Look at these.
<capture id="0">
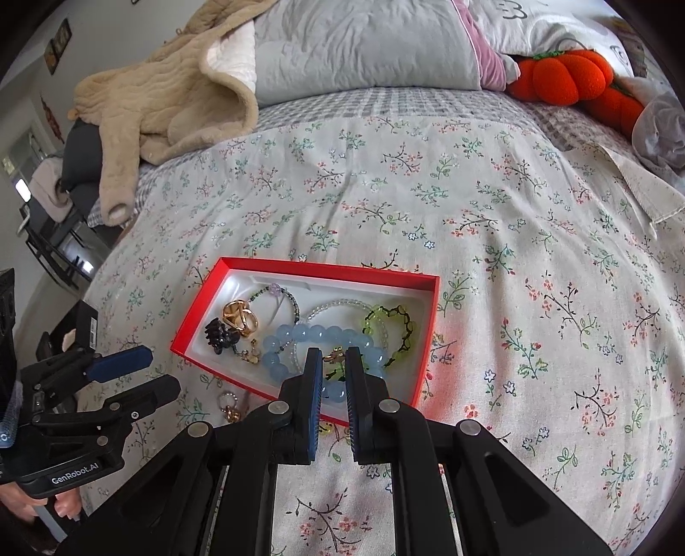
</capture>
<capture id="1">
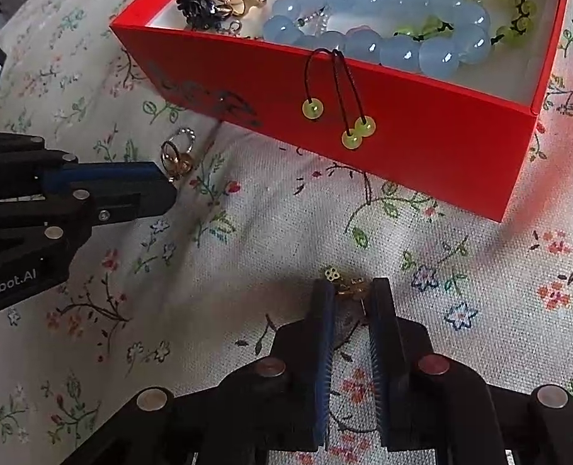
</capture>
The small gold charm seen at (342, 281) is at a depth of 12 centimeters.
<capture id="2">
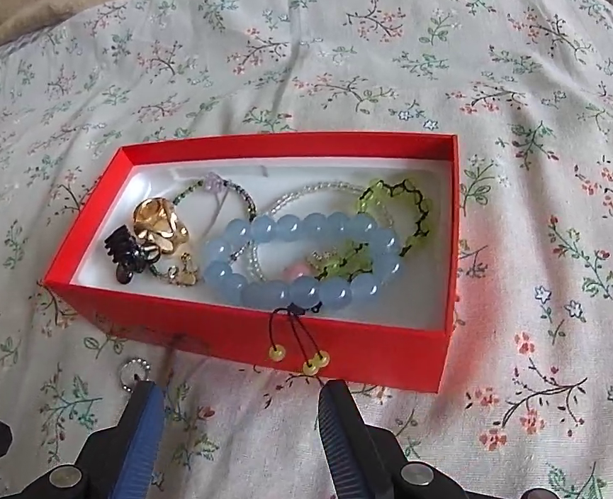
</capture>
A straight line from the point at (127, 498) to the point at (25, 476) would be 17 centimeters long.
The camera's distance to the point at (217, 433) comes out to 17 centimeters.
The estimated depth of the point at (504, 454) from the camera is 15 centimeters.
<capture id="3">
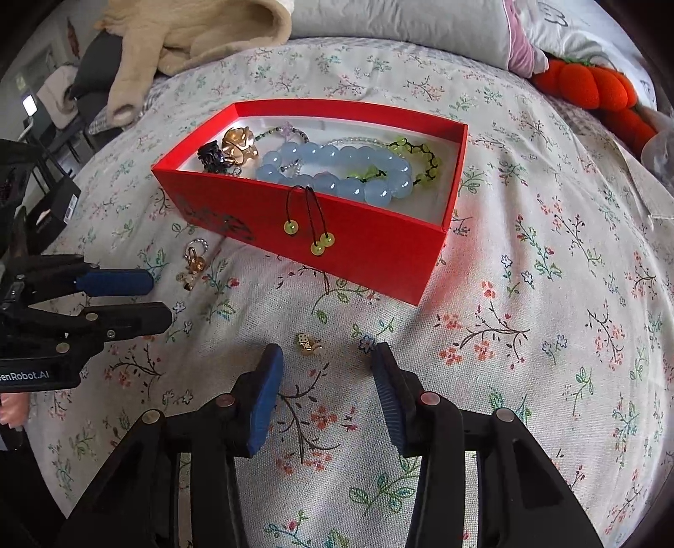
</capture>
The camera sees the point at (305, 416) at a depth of 10 centimeters.
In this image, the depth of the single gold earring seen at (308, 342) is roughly 12 centimeters.
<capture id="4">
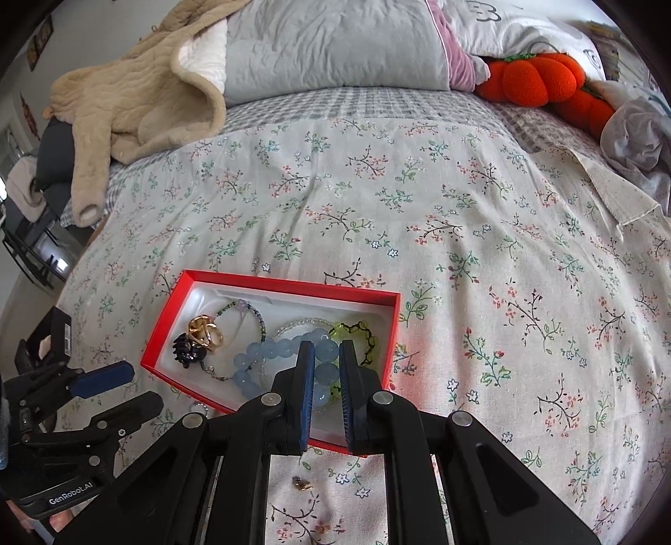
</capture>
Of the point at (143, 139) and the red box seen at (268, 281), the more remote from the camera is the point at (143, 139).
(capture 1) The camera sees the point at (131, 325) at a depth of 14 centimeters.
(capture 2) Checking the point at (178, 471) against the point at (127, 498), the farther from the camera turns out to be the point at (178, 471).
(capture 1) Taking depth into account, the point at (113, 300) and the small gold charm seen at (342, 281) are 10 centimeters apart.
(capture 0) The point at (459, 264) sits 21 centimeters from the camera.
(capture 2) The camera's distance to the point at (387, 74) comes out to 31 centimeters.
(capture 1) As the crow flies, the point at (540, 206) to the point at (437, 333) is 6 centimeters.
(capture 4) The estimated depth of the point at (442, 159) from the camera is 29 centimeters.
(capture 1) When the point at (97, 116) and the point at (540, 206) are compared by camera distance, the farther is the point at (97, 116).
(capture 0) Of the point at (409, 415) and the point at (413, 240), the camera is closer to the point at (409, 415).
